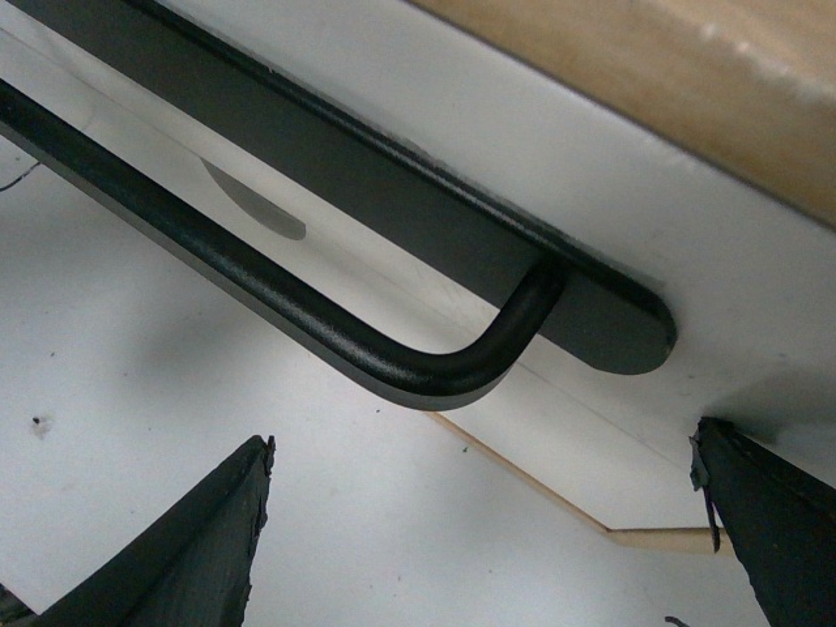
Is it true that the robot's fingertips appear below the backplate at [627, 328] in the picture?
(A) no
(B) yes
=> B
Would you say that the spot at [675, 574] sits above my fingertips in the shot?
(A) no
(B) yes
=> A
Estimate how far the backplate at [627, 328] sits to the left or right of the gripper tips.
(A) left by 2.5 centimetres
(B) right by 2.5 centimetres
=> B
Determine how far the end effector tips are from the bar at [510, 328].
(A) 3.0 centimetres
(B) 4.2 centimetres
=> A
